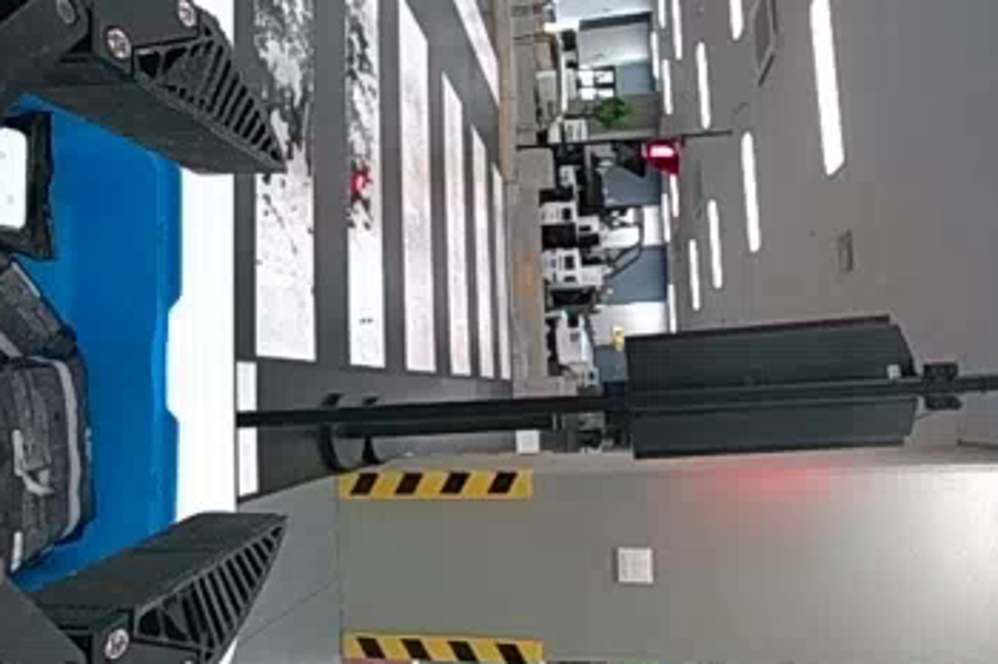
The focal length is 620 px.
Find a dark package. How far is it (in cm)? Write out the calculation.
Pixel: (44, 497)
Opposite edges: (39, 360), (39, 557)
Size in the image = 557 − 360 = 197 px
True size ≈ 12.3 cm
Depth = focal length × true size ÷ size in the image = 620 × 12.3 ÷ 197 = 38.7 cm
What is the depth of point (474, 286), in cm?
521.7
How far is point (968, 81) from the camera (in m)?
2.630
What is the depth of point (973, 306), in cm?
255.9
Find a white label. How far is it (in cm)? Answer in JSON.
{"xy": [634, 559], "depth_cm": 227.4}
